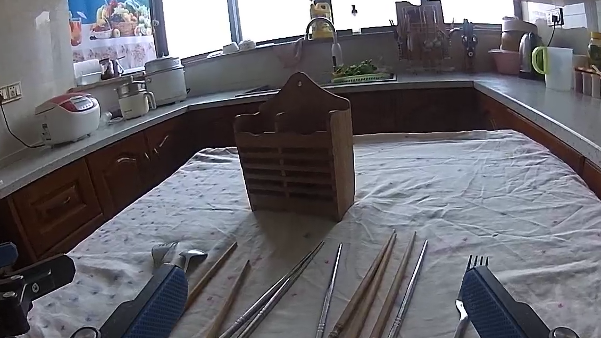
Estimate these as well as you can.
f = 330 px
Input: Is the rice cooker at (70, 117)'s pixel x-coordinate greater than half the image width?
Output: no
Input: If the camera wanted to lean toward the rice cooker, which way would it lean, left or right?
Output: left
